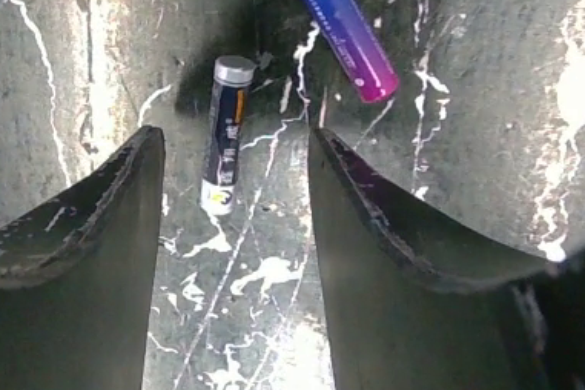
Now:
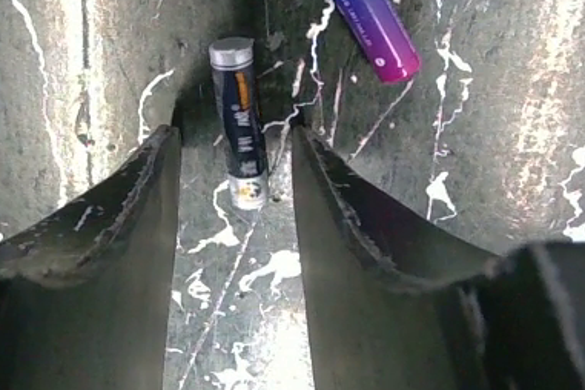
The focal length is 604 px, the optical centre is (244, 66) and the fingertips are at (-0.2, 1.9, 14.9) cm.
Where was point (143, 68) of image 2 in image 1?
[143, 83]
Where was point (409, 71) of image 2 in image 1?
[387, 91]
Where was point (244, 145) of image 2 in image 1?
[227, 156]
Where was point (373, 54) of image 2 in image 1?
[354, 75]
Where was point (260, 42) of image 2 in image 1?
[250, 61]
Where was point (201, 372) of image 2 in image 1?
[195, 372]
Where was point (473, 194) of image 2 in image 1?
[452, 208]
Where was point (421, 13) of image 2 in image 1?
[400, 37]
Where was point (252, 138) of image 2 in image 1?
[235, 151]
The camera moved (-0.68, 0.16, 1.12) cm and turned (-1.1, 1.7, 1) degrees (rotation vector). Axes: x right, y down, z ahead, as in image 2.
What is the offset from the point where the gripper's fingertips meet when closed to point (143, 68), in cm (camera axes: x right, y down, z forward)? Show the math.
Same point in image 1: (143, 83)
Lens distortion: small
With the camera's turn undone = (143, 83) rotated by (1.1, -1.7, -1) degrees = (125, 73)
Disparity in x = 125 - 143 = -18 px
Pixels from centre = 125 - 244 = -119 px
Depth = (focal length · move right - pixels from centre · move ahead) / disparity = (604 · (-0.68) - (-119) · 1.12) / (-18) = (-410.72 - (-133.28)) / (-18) = -277.44 / (-18) = 15.4 cm
Right of the camera = (x - centre x) · depth / focal length = (143 - 244) · 15.4 / 604 = -2.6 cm
Down from the camera = (y - centre y) · depth / focal length = (68 - 66) · 15.4 / 604 = 0.1 cm
From the fingertips = (right, down, depth) - fingertips = (-2.6, 0.1, 15.4) - (-0.2, 1.9, 14.9) = (-2.4, -1.8, 0.5) cm
Between the fingers? no
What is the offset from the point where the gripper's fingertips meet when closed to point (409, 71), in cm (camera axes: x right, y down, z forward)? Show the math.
Same point in image 1: (387, 91)
Lens distortion: small
With the camera's turn undone = (387, 91) rotated by (1.1, -1.7, -1) degrees = (368, 77)
Disparity in x = 368 - 409 = -41 px
Pixels from centre = 368 - 244 = 124 px
Depth = (focal length · move right - pixels from centre · move ahead) / disparity = (604 · (-0.68) - 124 · 1.12) / (-41) = (-410.72 - 138.88) / (-41) = -549.6 / (-41) = 13.4 cm
Right of the camera = (x - centre x) · depth / focal length = (409 - 244) · 13.4 / 604 = 3.7 cm
Down from the camera = (y - centre y) · depth / focal length = (71 - 66) · 13.4 / 604 = 0.1 cm
From the fingertips = (right, down, depth) - fingertips = (3.7, 0.1, 13.4) - (-0.2, 1.9, 14.9) = (3.9, -1.8, -1.5) cm
Between the fingers? no
